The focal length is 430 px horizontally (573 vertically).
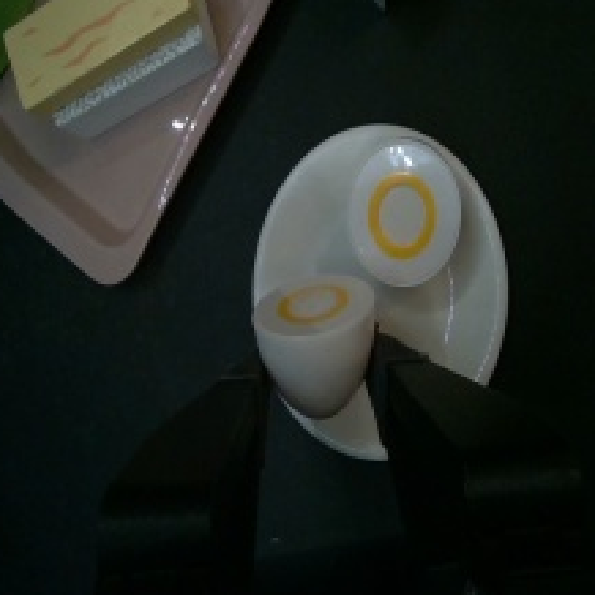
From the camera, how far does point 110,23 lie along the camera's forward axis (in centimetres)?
16.4

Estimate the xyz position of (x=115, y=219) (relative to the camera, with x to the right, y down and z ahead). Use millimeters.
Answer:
(-84, -27, 200)

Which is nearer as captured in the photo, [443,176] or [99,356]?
[443,176]

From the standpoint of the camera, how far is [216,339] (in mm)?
195

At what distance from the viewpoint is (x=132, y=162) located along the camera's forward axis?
19.8cm

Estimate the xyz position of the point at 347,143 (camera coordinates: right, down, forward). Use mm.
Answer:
(20, -47, 172)

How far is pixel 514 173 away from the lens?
171 millimetres

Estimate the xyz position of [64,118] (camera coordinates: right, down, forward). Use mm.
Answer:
(-99, -57, 182)

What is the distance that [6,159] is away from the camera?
0.20m

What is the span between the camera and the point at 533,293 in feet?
0.56

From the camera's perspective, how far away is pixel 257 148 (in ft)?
0.63

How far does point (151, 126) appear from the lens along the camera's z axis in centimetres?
19.6

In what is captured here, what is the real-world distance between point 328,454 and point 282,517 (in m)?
0.03

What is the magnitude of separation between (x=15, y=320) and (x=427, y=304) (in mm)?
198

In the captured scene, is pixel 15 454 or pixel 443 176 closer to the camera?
pixel 443 176

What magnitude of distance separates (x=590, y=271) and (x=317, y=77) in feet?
0.42

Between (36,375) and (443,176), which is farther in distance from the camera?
(36,375)

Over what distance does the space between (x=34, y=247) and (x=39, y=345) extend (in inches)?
1.43

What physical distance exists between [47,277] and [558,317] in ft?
0.76

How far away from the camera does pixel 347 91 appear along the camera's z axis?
0.18 m

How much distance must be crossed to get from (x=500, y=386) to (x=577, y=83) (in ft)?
0.32
